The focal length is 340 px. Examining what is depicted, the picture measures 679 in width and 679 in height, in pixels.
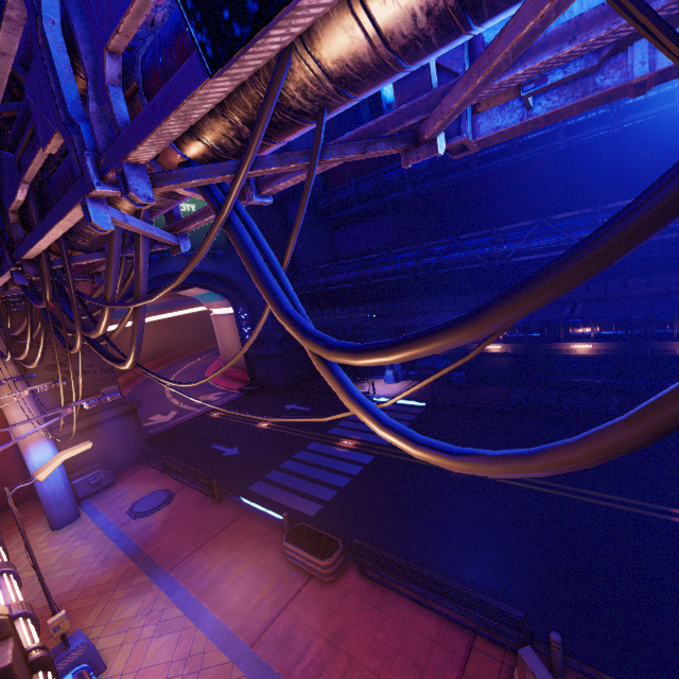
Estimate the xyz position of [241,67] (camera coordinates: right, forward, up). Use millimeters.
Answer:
(-580, 2006, 1608)

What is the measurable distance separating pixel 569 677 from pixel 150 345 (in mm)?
62487

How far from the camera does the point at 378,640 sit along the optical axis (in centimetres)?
893

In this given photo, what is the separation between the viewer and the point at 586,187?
109ft

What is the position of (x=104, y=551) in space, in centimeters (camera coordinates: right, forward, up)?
(-985, 1423, -887)

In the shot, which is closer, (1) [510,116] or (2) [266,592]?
(1) [510,116]

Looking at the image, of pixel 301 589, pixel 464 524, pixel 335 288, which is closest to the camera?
pixel 301 589

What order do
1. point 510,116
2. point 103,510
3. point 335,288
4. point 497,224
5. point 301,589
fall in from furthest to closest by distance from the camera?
point 497,224 > point 335,288 > point 103,510 > point 301,589 > point 510,116

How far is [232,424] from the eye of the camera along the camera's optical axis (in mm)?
26094

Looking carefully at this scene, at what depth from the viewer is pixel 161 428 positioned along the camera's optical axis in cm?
2820

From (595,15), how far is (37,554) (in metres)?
22.6

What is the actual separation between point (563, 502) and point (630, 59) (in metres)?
14.3

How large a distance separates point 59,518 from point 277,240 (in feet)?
82.8

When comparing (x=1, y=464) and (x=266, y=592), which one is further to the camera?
(x=1, y=464)

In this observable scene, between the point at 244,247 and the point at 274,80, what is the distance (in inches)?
56.2

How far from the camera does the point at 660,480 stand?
12938 mm

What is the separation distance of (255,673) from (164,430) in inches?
874

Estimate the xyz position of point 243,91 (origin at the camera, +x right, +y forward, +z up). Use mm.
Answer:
(-799, 2824, 2061)

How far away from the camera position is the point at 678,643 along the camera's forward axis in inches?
311

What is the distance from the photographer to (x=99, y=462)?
67.4 ft

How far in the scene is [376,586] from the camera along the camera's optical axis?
34.3 feet

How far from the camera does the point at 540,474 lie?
2.39m

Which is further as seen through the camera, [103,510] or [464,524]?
[103,510]
